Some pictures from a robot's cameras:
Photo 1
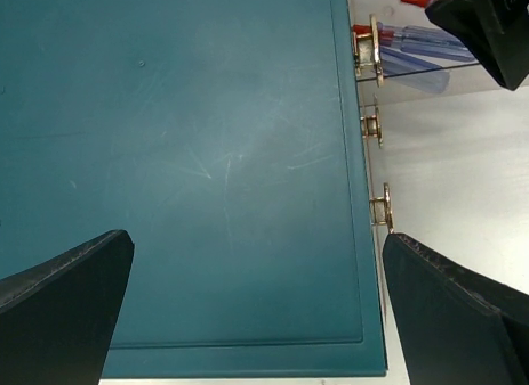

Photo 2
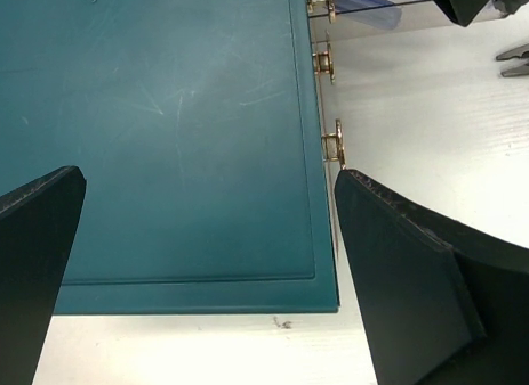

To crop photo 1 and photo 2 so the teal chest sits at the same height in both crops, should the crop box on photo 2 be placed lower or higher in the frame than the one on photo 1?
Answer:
higher
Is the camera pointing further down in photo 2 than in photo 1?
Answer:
yes
